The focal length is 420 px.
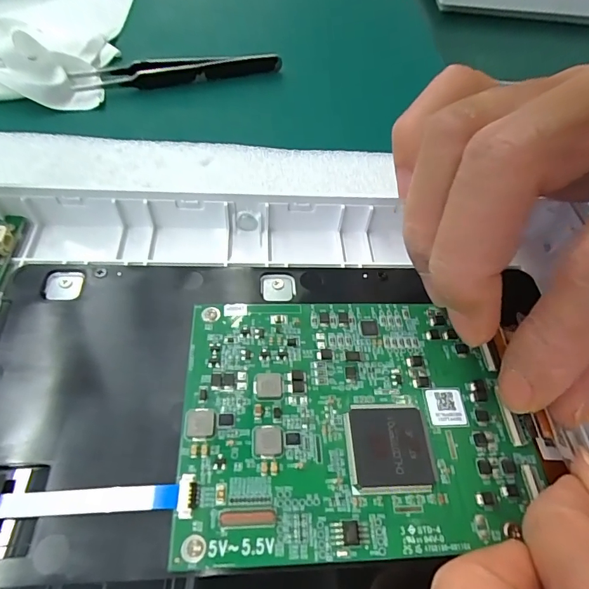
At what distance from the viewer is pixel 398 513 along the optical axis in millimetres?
102

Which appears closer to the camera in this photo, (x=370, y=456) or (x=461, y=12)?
(x=370, y=456)

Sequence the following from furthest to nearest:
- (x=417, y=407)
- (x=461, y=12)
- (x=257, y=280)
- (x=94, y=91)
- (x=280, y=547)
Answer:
(x=461, y=12)
(x=94, y=91)
(x=257, y=280)
(x=417, y=407)
(x=280, y=547)

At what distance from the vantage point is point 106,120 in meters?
0.218

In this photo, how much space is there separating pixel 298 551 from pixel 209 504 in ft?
0.077

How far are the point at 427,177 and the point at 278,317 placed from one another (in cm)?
5.8

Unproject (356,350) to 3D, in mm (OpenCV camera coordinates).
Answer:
(19, 17, 126)

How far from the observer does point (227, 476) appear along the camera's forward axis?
0.340 ft

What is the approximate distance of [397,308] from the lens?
0.445ft

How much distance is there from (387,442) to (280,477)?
1.16 inches

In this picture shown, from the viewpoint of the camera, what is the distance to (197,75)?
0.783 ft

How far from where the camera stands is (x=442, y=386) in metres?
0.122

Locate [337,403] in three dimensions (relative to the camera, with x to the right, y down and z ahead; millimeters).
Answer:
(12, 30, 116)

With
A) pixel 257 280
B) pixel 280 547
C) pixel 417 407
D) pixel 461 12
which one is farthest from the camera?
pixel 461 12

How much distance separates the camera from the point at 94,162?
0.601ft

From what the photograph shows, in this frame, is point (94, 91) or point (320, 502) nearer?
point (320, 502)

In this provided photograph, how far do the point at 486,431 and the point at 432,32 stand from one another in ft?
1.361

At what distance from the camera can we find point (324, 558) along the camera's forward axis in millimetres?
96

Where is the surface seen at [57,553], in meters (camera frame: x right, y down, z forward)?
(-0.054, 0.059, 0.096)

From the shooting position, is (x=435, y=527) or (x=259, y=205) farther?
(x=259, y=205)

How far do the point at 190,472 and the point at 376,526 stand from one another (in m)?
0.047

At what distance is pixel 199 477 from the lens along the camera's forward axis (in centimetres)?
10.3
